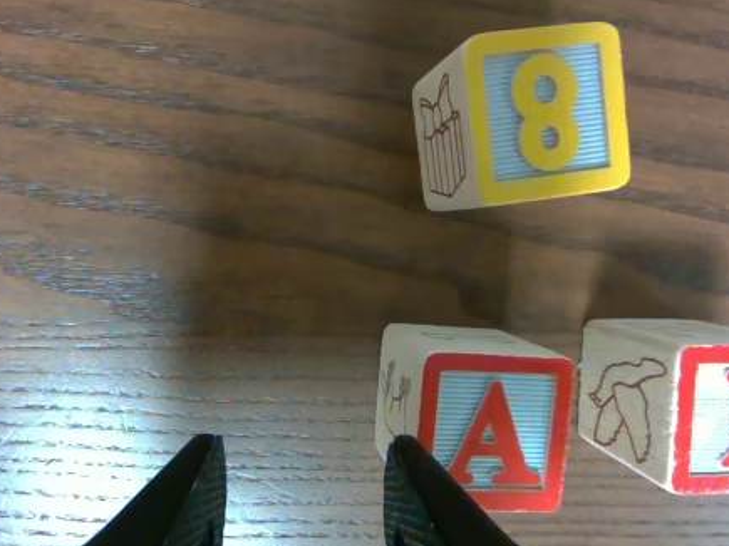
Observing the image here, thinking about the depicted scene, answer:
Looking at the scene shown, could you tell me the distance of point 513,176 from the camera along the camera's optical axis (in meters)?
0.100

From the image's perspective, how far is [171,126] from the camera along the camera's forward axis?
11.5 centimetres

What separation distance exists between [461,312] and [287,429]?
0.162 feet

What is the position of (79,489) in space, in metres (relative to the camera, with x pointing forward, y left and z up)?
(0.116, 0.064, -0.049)

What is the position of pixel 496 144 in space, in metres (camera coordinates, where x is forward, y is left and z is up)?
(0.099, -0.023, 0.022)

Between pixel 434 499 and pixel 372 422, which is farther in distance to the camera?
pixel 372 422

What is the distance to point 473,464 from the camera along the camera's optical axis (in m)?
0.102

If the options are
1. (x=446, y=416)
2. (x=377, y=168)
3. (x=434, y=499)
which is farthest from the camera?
(x=377, y=168)

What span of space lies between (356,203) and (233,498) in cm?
7.4

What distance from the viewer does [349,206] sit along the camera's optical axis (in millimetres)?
125

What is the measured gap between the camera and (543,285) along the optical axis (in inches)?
5.37

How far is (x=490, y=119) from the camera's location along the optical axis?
98 mm

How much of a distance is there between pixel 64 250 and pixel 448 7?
0.102 meters

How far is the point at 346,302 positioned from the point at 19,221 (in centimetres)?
7.4

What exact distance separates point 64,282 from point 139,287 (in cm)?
1.6

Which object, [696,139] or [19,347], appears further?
[696,139]

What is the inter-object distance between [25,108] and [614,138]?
11.7 centimetres

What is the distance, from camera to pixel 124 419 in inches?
4.60

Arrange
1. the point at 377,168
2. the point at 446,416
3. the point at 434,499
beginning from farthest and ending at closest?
the point at 377,168 → the point at 446,416 → the point at 434,499

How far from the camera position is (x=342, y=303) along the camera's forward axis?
0.126 meters

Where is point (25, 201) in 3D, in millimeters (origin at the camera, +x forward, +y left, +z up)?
(109, 73, 15)

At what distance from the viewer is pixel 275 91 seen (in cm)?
11.9
